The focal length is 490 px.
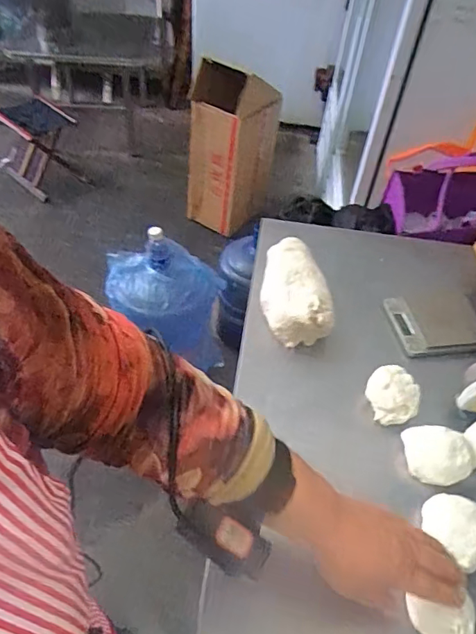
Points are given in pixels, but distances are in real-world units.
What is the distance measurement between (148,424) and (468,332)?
1.738 ft

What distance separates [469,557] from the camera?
47.7 centimetres

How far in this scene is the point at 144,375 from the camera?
1.122ft

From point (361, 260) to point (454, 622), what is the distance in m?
0.55

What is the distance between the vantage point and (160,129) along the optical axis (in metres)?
2.48

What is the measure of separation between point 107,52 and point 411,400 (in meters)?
2.12

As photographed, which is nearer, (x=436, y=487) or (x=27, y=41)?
(x=436, y=487)

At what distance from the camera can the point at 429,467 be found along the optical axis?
54.7cm

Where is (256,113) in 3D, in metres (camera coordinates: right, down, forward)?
(0.066, -0.729, 1.750)

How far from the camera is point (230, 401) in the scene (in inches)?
15.52

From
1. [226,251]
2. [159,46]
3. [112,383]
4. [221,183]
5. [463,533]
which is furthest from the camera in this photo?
[159,46]

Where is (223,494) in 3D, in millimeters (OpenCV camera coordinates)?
(-11, 136, 373)

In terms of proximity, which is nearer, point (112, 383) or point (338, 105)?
point (112, 383)

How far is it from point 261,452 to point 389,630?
0.30 metres

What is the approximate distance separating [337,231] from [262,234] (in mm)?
139

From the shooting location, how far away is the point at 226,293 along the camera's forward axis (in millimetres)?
1442

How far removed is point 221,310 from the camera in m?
1.60

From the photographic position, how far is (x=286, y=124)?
9.089ft

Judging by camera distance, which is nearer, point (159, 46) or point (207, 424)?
point (207, 424)

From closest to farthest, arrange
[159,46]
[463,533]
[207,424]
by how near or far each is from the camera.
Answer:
[207,424], [463,533], [159,46]

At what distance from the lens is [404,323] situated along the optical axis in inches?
27.88

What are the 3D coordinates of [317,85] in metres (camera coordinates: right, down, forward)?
(0.395, -1.151, 2.431)

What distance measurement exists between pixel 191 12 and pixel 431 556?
8.324 feet
